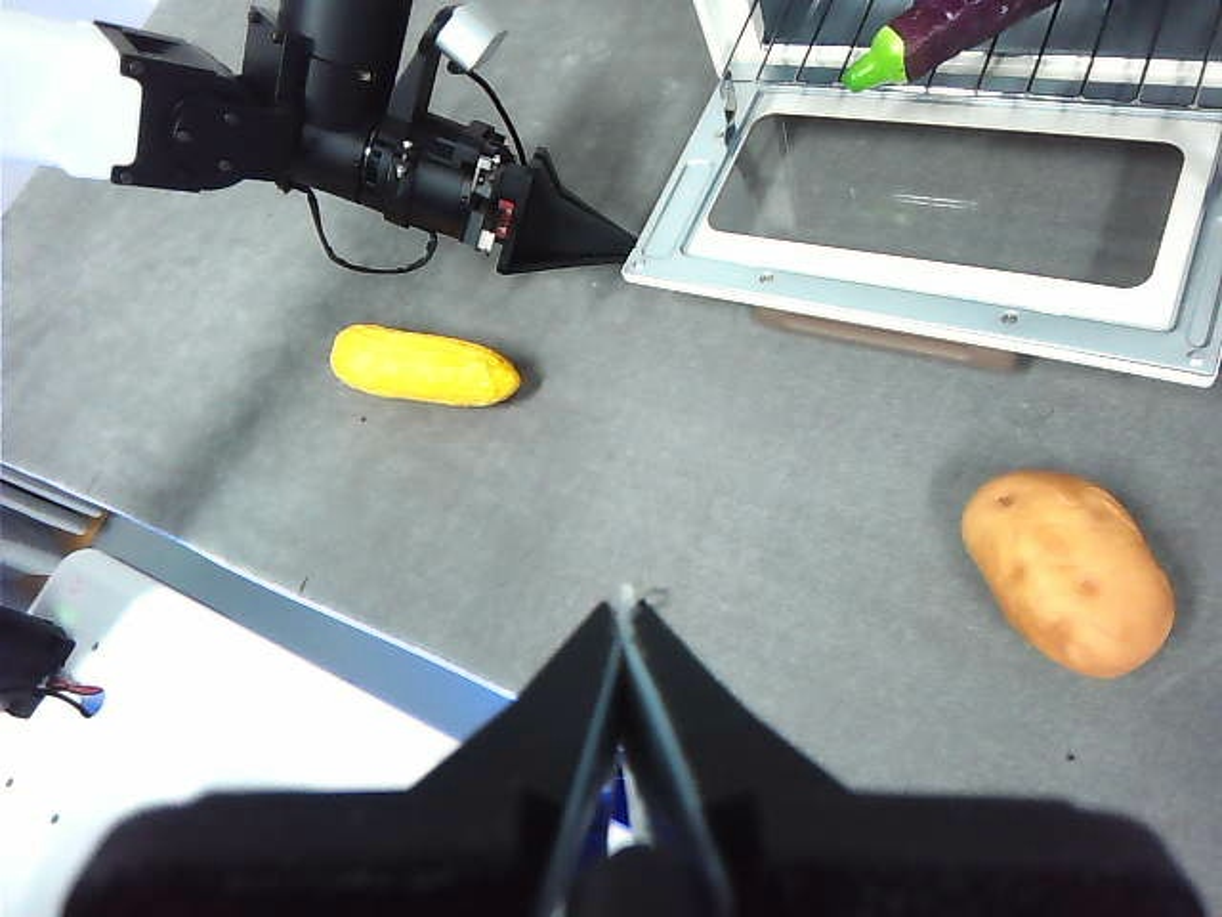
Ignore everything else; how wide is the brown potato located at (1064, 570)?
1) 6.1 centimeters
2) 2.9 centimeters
1) 6.1 centimeters
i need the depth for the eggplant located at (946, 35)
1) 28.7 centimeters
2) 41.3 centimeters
2) 41.3 centimeters
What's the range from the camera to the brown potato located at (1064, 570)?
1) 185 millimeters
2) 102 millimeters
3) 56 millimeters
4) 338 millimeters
4) 338 millimeters
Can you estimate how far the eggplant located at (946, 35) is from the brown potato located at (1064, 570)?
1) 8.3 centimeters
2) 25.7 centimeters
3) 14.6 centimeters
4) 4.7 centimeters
2) 25.7 centimeters
